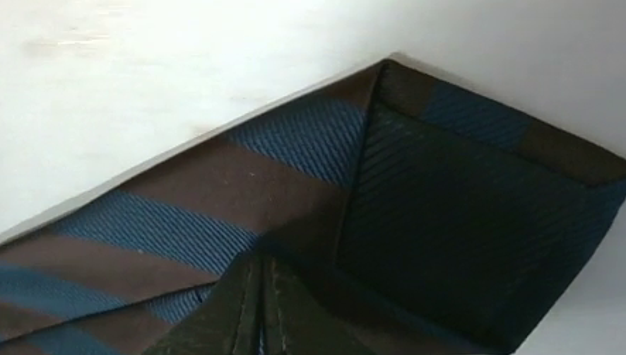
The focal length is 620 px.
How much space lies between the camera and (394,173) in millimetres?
128

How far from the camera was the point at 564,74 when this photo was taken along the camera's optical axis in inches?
4.49

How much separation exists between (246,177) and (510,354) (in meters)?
0.073

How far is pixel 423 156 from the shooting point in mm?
125

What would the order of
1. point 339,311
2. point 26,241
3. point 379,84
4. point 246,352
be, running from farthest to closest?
point 26,241
point 339,311
point 379,84
point 246,352

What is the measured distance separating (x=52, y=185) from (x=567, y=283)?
13.0 cm

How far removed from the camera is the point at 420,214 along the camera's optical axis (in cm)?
13.0

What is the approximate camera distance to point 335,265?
140 millimetres

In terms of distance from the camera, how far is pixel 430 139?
12.3 cm

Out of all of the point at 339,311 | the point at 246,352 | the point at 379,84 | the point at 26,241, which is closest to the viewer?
the point at 246,352

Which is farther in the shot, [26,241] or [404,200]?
[26,241]

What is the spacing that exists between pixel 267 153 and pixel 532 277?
6.1cm

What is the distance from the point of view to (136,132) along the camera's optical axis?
148 millimetres

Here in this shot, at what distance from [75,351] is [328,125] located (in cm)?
11.2

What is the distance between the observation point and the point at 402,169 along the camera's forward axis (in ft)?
0.418

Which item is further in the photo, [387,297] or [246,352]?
[387,297]

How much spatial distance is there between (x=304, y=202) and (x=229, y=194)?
1.9cm

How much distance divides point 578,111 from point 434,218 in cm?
3.4

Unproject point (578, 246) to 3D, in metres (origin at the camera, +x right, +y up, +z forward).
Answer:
(0.052, -0.014, 0.124)

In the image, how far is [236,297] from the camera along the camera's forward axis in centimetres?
10.9

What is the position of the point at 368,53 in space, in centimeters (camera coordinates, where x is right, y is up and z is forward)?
(1.1, 2.4, 12.2)

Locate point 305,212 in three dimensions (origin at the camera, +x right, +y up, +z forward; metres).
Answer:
(-0.002, -0.008, 0.138)
